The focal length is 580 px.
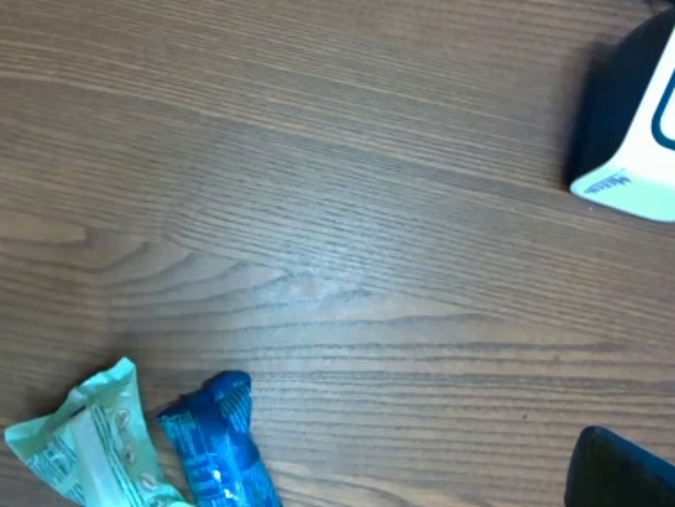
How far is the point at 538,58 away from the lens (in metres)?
0.439

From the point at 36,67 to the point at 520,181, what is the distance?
0.333m

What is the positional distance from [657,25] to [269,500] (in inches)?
14.58

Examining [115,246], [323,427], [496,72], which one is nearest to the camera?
[115,246]

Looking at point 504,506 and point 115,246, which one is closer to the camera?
point 115,246

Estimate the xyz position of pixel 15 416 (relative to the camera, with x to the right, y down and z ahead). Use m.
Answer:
(-0.194, 0.099, 0.326)

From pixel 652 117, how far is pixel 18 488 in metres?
0.440

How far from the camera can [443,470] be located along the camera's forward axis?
1.292 ft

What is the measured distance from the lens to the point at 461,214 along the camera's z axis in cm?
41.3

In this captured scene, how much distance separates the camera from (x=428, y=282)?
1.320 ft

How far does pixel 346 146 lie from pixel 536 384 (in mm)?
206

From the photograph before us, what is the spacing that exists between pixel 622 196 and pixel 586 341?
0.101 meters

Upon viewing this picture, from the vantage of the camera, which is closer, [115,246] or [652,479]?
[652,479]

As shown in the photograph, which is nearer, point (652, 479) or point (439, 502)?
point (652, 479)

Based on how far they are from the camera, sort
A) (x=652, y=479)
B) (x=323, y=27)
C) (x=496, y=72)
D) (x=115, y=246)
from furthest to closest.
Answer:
(x=496, y=72)
(x=323, y=27)
(x=115, y=246)
(x=652, y=479)

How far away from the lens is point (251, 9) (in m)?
0.387

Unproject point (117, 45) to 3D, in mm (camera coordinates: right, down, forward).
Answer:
(-143, -135, 361)

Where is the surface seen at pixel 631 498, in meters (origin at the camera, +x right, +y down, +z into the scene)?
(0.039, 0.033, 0.083)

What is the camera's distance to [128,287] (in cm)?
35.0

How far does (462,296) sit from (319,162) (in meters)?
0.132

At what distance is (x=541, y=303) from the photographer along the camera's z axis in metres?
0.423

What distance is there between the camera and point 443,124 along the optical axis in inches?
16.36

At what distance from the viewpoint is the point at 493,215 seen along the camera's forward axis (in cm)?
41.9
